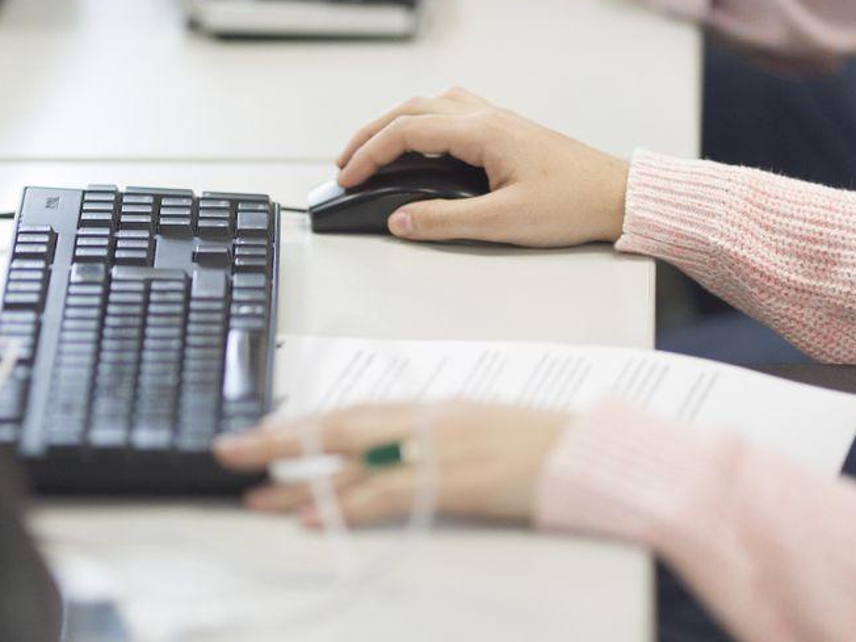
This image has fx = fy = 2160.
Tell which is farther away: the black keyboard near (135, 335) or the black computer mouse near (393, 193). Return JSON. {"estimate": "black computer mouse"}
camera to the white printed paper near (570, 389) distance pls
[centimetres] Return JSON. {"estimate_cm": 102.8}
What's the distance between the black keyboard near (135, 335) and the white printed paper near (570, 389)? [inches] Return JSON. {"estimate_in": 8.2}
